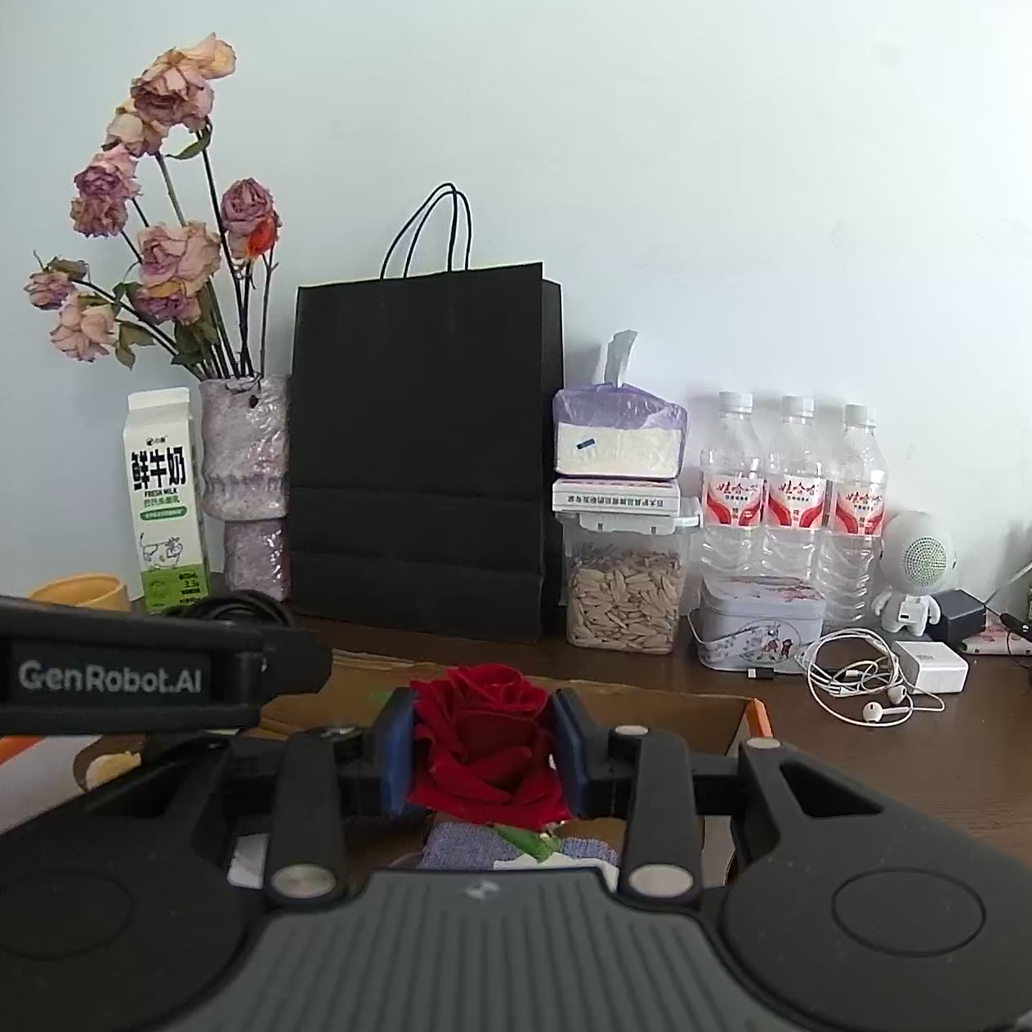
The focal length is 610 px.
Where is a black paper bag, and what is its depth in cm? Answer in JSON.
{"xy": [422, 388], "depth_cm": 51.9}
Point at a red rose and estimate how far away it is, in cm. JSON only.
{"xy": [481, 734], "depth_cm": 13.5}
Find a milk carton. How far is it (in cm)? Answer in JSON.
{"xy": [158, 428], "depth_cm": 54.8}
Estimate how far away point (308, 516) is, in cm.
58.3
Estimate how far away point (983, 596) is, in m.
0.507
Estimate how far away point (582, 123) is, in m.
0.509
